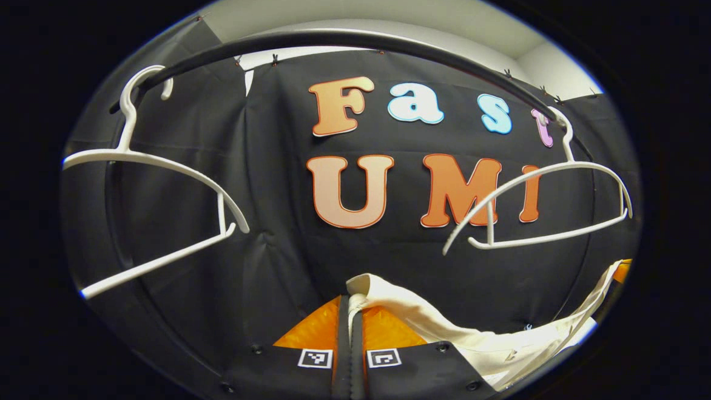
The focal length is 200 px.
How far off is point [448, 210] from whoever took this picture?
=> 27 in.
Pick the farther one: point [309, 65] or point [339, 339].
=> Point [309, 65].
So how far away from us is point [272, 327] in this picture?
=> 24 in.
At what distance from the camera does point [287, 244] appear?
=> 31 in.
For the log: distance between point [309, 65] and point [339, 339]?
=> 43 in.
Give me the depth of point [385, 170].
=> 28 in.
